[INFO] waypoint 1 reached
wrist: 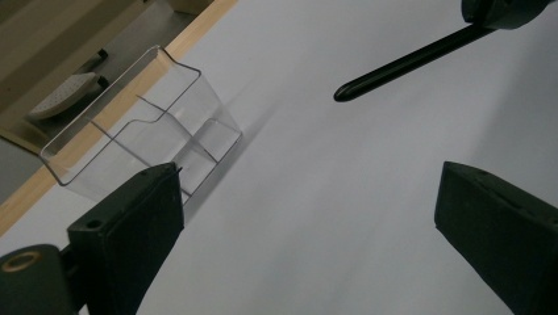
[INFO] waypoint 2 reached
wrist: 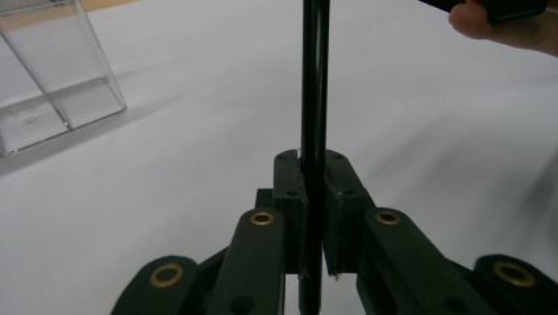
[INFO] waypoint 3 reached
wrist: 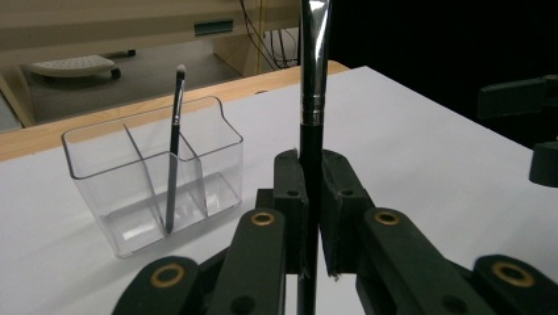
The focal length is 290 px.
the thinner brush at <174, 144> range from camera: 0.256 metres
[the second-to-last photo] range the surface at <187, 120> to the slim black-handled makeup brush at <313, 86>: 0.176 metres
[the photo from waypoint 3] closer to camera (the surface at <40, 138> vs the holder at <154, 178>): the holder at <154, 178>
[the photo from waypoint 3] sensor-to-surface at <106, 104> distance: 1.496 metres
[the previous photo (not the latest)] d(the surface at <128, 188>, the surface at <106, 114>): 0.075 metres
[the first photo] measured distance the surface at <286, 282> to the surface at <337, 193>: 0.079 metres
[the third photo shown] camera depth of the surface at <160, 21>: 1.315 metres
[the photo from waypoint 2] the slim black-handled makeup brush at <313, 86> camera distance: 0.072 metres
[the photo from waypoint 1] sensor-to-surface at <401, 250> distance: 0.197 metres
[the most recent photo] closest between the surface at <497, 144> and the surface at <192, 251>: the surface at <192, 251>
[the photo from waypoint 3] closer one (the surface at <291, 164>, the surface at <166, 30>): the surface at <291, 164>
